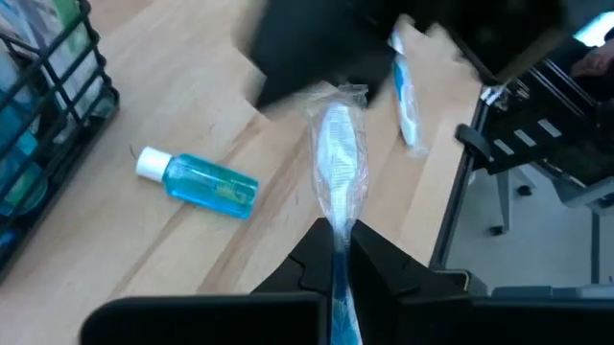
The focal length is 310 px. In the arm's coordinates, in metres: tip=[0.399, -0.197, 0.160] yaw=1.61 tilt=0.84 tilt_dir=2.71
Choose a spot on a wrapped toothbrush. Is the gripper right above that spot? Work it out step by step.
Wrapped toothbrush: pixel (338, 182)
Where the gripper would land: (231, 267)
Error right in the picture ≈ -0.004 m
Error up in the picture ≈ 0.015 m
Picture right, in the arm's axes = (cos(yaw), sin(yaw)) = (cos(1.61), sin(1.61)) = (-0.039, 0.999)
Picture up, in the arm's axes = (-sin(yaw), cos(yaw)) = (-0.999, -0.039)
Move = error right × picture right + error up × picture up = -0.004 × (-0.039, 0.999) + 0.015 × (-0.999, -0.039) = (-0.015, -0.005) m
Target = tip + move = (0.399, -0.197) + (-0.015, -0.005) = (0.384, -0.202) m
Distance to move = √((-0.015)² + (-0.005)²) = 0.016 m
Lined up (within 0.02 m)? 0.016 < 0.02, so yes
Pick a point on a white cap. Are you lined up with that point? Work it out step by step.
White cap: pixel (153, 164)
Where the gripper would land: (231, 267)
Error right in the picture ≈ -0.067 m
Error up in the picture ≈ 0.068 m
Picture right, in the arm's axes = (cos(yaw), sin(yaw)) = (cos(1.61), sin(1.61)) = (-0.039, 0.999)
Picture up, in the arm's axes = (-sin(yaw), cos(yaw)) = (-0.999, -0.039)
Move = error right × picture right + error up × picture up = -0.067 × (-0.039, 0.999) + 0.068 × (-0.999, -0.039) = (-0.065, -0.070) m
Target = tip + move = (0.399, -0.197) + (-0.065, -0.070) = (0.334, -0.267) m
Distance to move = √((-0.065)² + (-0.070)²) = 0.096 m
Lined up (within 0.02 m)? 0.096 ≥ 0.02, so no
